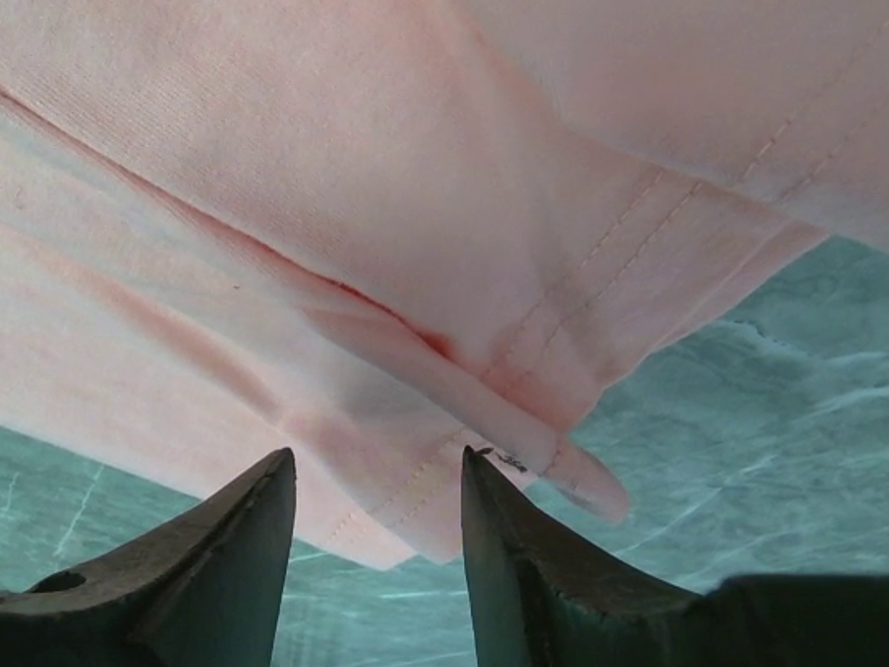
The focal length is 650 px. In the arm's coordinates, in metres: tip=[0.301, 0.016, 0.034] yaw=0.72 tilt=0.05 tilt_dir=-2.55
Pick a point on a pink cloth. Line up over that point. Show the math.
Pink cloth: at (181, 233)
Where the gripper would land: (379, 417)
Offset right in the image: about -0.032 m
Offset up in the image: about 0.060 m
Image right, in the arm's axes = (cos(yaw), sin(yaw)) = (cos(0.72), sin(0.72)) = (0.752, 0.659)
Image up, in the arm's axes = (-sin(yaw), cos(yaw)) = (-0.659, 0.752)
Move = offset right * image right + offset up * image up = -0.032 * (0.752, 0.659) + 0.060 * (-0.659, 0.752) = (-0.064, 0.024) m
Goal = tip + move = (0.301, 0.016) + (-0.064, 0.024) = (0.237, 0.040) m
Length of the move = sqrt((-0.064)^2 + 0.024^2) = 0.068 m
Lined up to begin with (within 0.02 m)? 0.068 >= 0.02, so no
